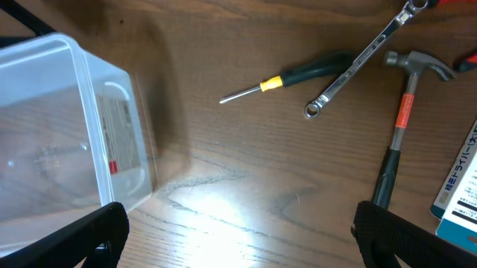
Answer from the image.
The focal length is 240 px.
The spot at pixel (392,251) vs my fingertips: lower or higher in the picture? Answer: In the picture, the spot at pixel (392,251) appears lower than the fingertips.
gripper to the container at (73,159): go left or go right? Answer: Hmm, left.
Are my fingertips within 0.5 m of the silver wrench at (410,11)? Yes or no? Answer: yes
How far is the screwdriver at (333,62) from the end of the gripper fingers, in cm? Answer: Around 21.6 cm, I'd say.
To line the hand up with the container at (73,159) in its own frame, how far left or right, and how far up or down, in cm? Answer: To center the container at (73,159) on the tool axis, the gripper moves 21.9 cm left and 9.4 cm down.
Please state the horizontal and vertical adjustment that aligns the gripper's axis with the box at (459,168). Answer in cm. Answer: Aligning the claw with the box at (459,168) in gripper coordinates takes 22.0 cm right and 5.9 cm down.
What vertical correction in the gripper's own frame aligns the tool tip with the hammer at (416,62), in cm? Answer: For the arm to point straight at the hammer at (416,62), its up/down shift in the tool frame is 3.6 cm up.
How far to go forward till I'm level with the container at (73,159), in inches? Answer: Roughly 8.0 in.
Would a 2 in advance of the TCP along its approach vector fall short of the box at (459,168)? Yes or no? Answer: yes
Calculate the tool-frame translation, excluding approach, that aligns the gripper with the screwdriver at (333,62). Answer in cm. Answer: Aligning the claw with the screwdriver at (333,62) in the end effector's frame takes 10.0 cm right and 3.3 cm up.
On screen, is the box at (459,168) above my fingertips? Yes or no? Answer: Yes.
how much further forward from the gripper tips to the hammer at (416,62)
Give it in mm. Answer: Around 180 mm forward.
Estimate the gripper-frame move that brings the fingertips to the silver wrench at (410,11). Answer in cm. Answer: Move the gripper 17.6 cm right, 8.3 cm up and 20.3 cm forward.
